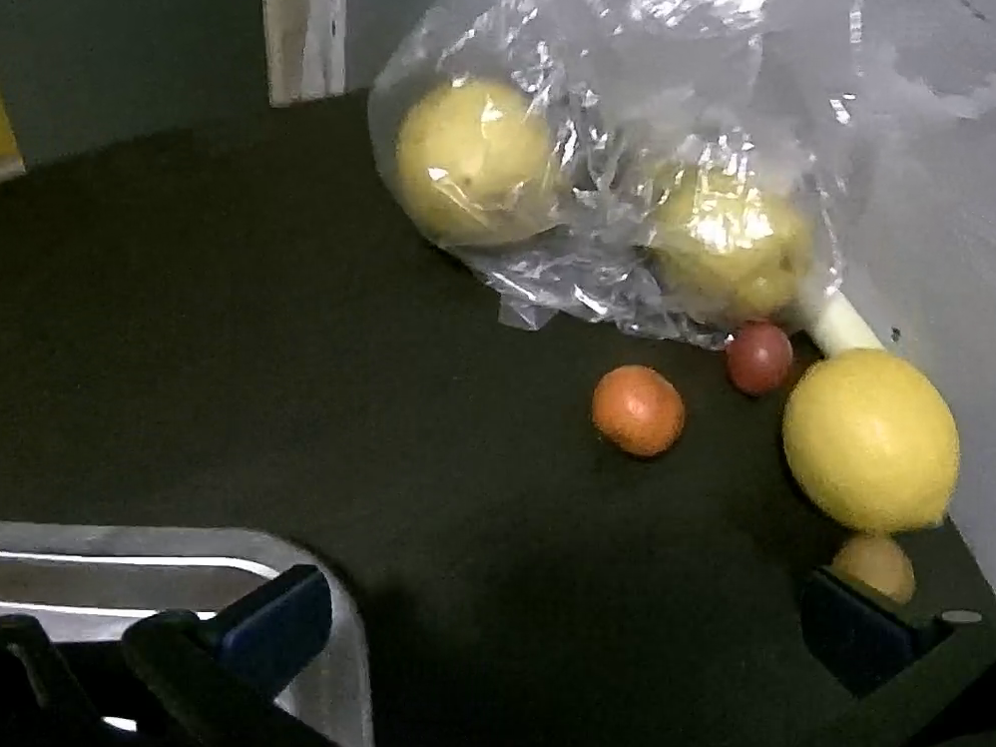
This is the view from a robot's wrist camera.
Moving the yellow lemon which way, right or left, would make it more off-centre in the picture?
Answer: right
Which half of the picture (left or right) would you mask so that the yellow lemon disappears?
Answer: right
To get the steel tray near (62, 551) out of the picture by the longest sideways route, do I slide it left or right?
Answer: right
